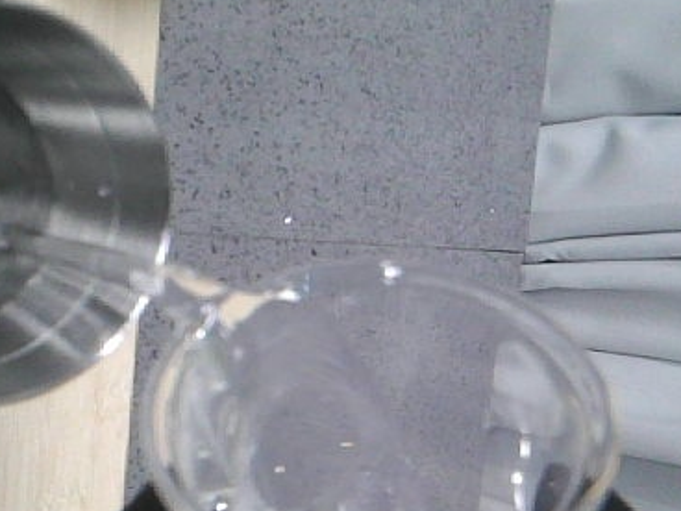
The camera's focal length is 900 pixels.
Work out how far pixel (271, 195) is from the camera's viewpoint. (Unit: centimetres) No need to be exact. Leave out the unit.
40
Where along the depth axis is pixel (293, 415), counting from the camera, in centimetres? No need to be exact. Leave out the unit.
13
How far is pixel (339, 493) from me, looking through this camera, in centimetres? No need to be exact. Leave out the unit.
14
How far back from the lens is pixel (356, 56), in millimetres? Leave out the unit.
436
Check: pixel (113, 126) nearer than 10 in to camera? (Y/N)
Y.
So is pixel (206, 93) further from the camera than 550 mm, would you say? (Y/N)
N.
